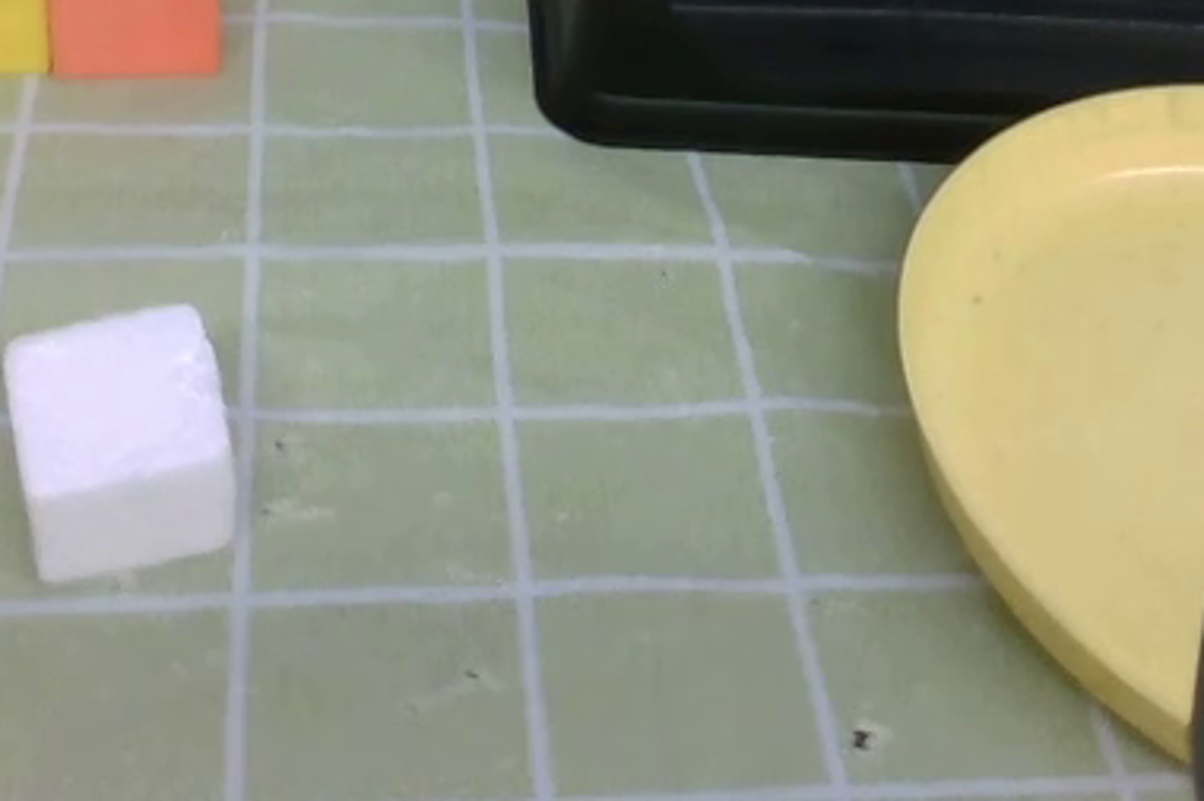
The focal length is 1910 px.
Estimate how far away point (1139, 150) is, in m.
0.461
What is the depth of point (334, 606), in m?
0.352
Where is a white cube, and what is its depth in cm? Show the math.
Position in the image: (121, 444)
Edge pixels: (102, 319), (143, 566)
Size in pixels = √((143 - 102)² + (566 - 319)²) = 250 px
Physical size ≈ 4.6 cm
Distance from the camera = focal length · physical size / size in pixels = 1910 · 4.6 / 250 = 35.1 cm
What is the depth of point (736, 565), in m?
0.369
